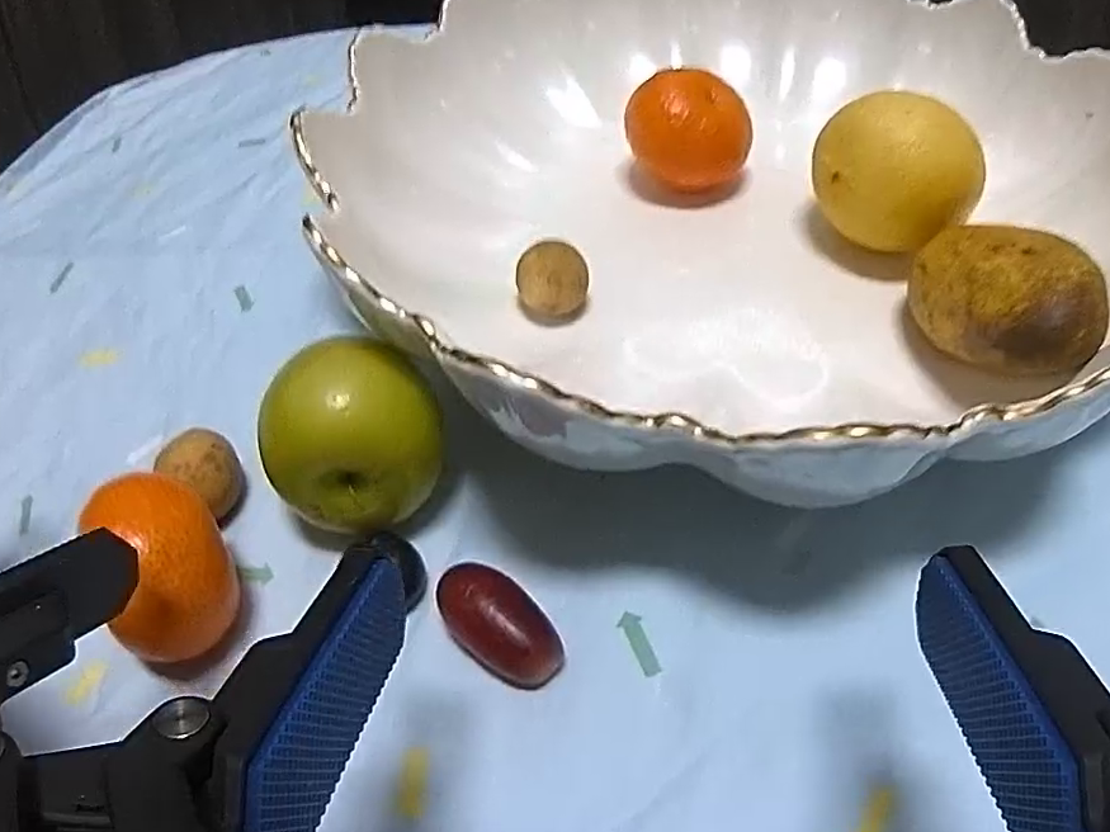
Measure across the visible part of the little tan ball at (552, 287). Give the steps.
Physical size: about 2.5 cm
Endpoints: (552, 240), (552, 325)
Size in the image = 325 - 240 = 85 px
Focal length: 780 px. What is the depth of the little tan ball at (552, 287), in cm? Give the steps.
Distance = focal length * physical size / size in the image = 780 * 2.5 / 85 = 22.9 cm
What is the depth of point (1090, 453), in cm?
20.2
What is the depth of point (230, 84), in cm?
37.8
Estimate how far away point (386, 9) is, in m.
0.754
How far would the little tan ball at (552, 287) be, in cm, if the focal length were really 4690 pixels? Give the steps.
Distance = focal length * physical size / size in the image = 4690 * 2.5 / 85 = 137.9 cm
